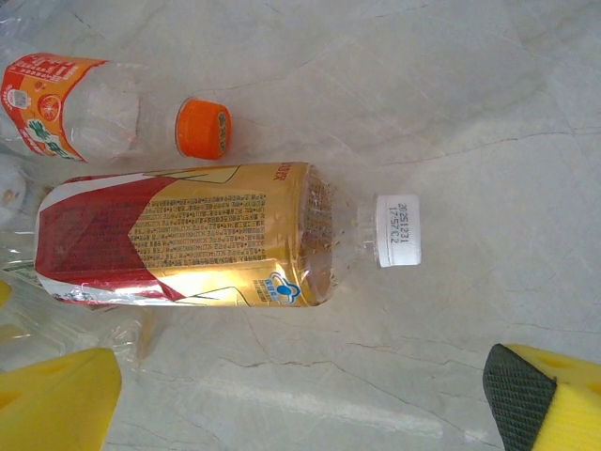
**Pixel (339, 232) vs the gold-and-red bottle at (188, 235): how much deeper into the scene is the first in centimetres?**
4.6 cm.

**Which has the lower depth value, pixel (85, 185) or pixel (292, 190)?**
Pixel (292, 190).

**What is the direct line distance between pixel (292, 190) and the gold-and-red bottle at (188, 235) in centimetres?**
4.7 cm.

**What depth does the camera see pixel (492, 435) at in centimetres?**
18.1 cm.

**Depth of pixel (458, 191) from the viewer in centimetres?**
18.1 cm.

